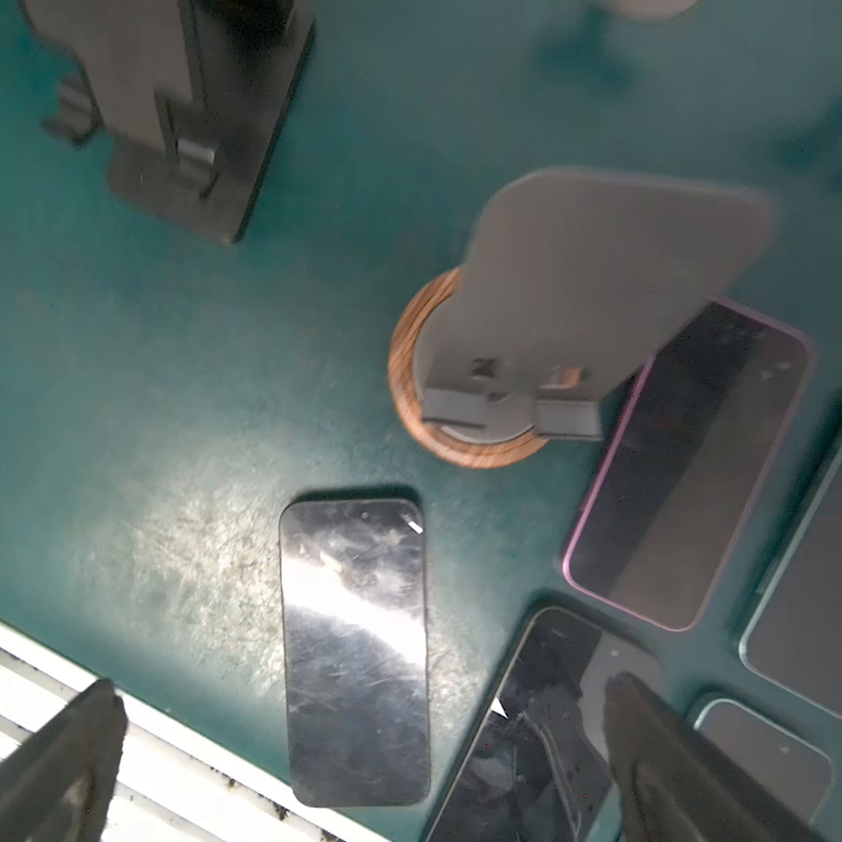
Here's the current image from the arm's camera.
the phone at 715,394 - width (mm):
75
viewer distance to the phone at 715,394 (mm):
243
